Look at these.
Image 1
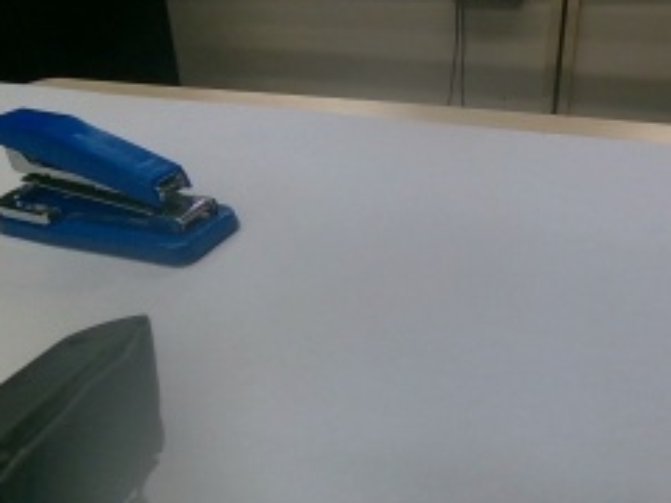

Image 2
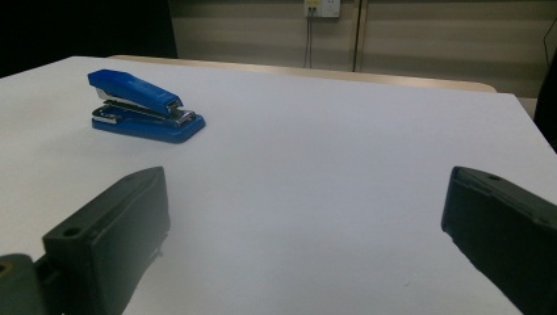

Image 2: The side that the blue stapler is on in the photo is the left.
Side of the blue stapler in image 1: left.
